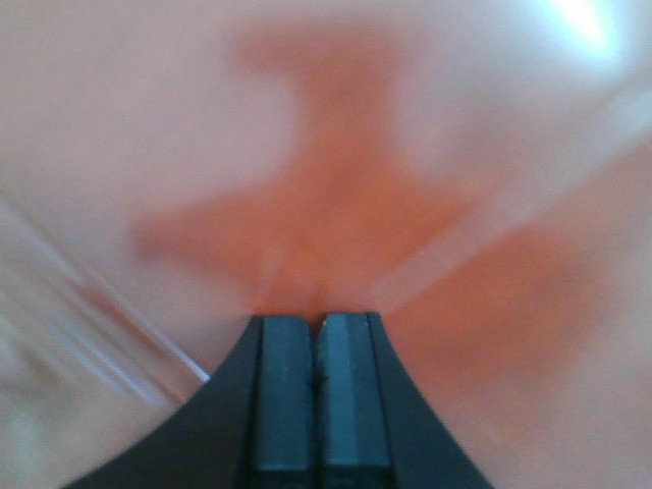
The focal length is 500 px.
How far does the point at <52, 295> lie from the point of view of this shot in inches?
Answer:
4.7 inches
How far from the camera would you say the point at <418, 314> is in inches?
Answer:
4.8 inches
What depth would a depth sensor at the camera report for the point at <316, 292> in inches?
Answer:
4.6 inches
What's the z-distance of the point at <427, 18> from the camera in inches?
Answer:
4.0 inches
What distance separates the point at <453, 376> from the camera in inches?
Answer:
5.0 inches
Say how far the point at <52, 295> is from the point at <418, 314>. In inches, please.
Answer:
3.4 inches
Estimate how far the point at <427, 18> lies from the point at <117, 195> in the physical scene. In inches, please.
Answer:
3.0 inches
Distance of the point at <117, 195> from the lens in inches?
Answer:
4.4 inches
